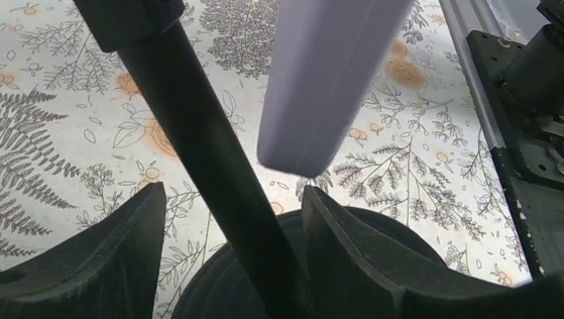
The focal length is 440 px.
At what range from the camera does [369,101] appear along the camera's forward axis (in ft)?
1.174

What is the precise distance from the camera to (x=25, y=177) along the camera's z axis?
0.738 ft

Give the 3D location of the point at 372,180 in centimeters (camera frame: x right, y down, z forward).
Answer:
(6.1, 1.4, 30.2)

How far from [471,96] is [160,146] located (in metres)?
0.288

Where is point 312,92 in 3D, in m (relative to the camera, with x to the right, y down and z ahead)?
(0.004, -0.010, 0.062)

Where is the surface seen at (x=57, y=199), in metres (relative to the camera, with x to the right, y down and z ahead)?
(-0.120, 0.021, 0.223)

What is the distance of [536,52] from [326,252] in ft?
1.146

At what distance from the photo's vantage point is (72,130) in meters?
0.253

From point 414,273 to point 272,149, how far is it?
34 mm

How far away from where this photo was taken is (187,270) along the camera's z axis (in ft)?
0.727

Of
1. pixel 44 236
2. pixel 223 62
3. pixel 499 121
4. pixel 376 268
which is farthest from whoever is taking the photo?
pixel 499 121

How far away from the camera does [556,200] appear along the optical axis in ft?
1.114

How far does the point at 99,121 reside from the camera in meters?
0.263

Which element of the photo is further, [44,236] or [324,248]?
[44,236]

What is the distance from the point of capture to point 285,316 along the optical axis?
14.6cm

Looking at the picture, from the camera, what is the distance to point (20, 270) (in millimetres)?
75

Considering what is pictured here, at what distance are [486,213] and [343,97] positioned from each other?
288 mm

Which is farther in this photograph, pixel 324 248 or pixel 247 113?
pixel 247 113

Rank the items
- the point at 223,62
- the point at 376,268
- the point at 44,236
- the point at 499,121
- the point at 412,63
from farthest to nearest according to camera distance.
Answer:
1. the point at 412,63
2. the point at 499,121
3. the point at 223,62
4. the point at 44,236
5. the point at 376,268

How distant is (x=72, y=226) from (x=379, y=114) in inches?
9.39

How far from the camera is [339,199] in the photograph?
0.927 ft

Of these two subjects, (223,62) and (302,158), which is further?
(223,62)

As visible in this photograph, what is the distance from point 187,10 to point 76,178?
0.639 ft
